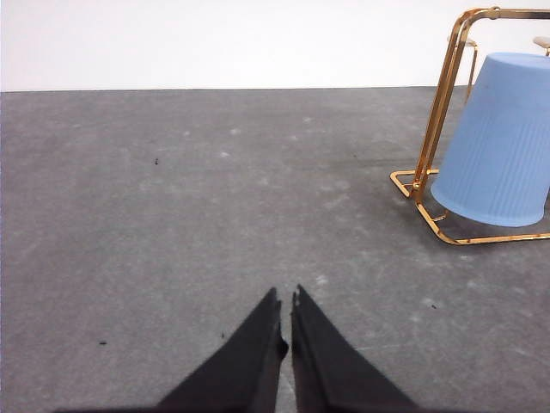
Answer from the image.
Of the surface at column 245, row 351 and the surface at column 216, row 302, the camera is farther from the surface at column 216, row 302.
The distance between the lens and the surface at column 532, row 121 is 0.26 metres.
From where the picture was taken, the surface at column 205, row 300 is about 0.27 metres away.
